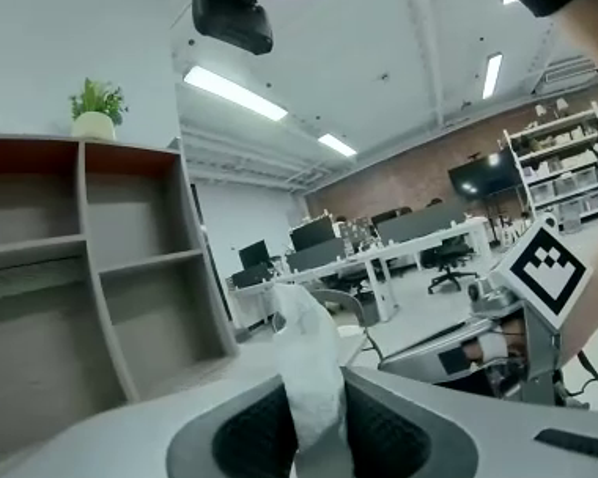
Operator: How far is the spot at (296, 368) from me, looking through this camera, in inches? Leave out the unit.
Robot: 4
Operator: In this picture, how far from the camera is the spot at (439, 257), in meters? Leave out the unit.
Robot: 2.51
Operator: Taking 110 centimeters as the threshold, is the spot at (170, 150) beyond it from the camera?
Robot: no
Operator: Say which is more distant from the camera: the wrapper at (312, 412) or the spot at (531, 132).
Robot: spot at (531, 132)
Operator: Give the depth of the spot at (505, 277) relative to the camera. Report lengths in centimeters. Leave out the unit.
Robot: 14
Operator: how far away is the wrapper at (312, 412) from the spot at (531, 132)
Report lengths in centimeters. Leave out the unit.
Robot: 544
